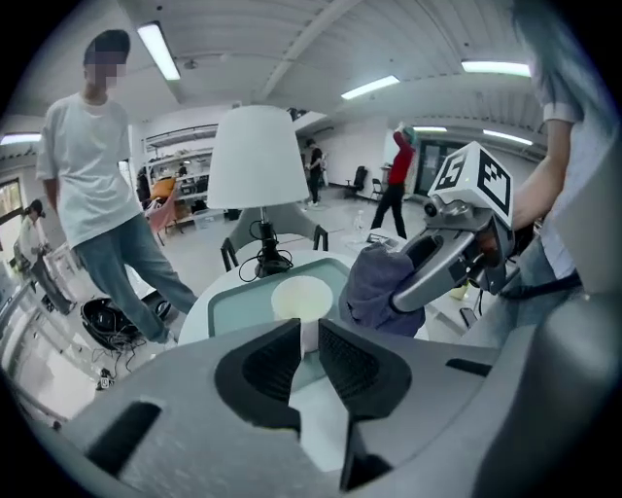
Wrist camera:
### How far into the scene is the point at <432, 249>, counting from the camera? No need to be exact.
15 cm

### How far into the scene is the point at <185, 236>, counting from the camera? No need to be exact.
215 cm

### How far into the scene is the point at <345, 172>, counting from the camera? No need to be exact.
464 cm

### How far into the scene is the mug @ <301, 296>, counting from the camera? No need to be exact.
19 cm

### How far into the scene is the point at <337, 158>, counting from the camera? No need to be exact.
462 cm

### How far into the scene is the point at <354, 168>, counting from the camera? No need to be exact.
438 cm

